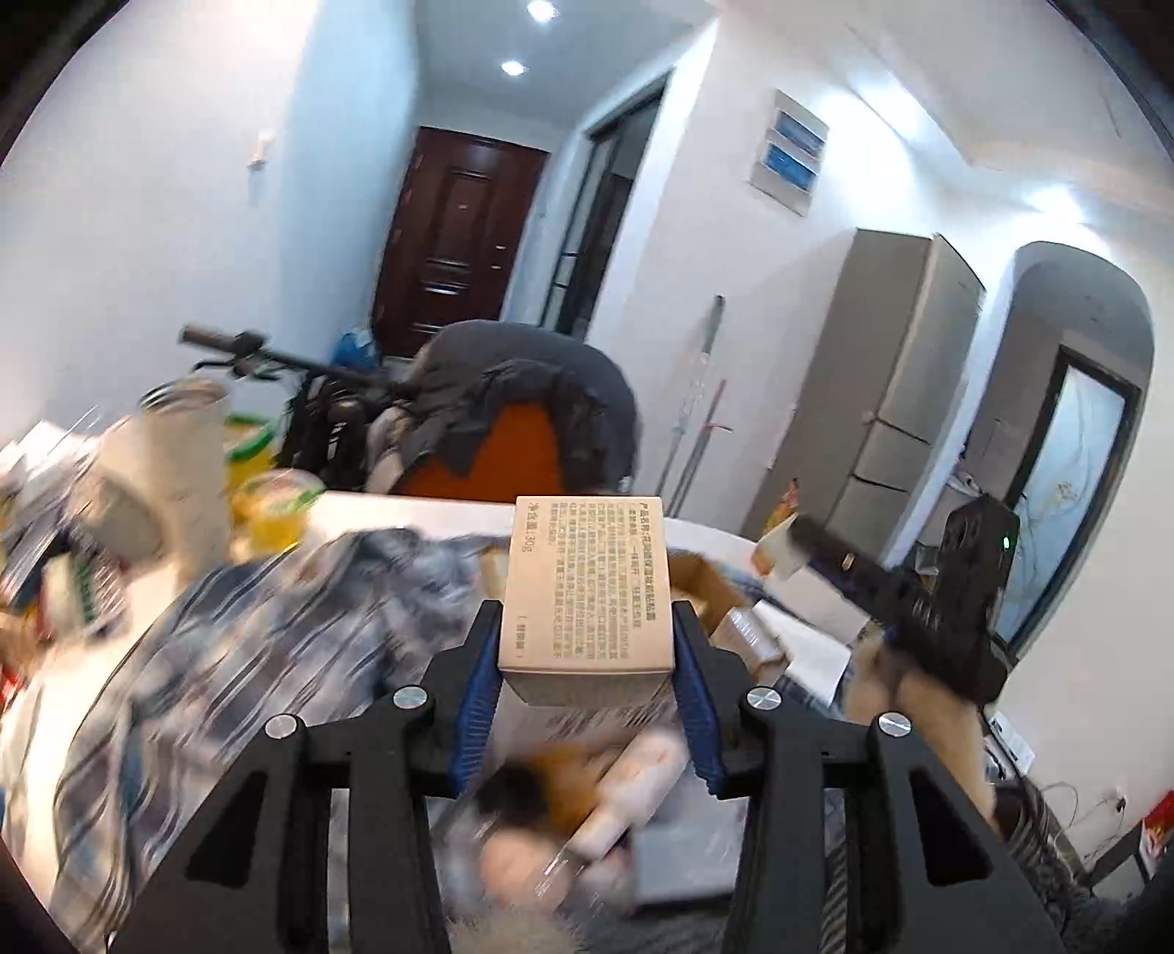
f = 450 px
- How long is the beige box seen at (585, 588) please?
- 2.5 inches.
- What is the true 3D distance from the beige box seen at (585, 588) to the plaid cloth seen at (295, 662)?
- 10.9 inches.
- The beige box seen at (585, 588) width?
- 1.7 inches.
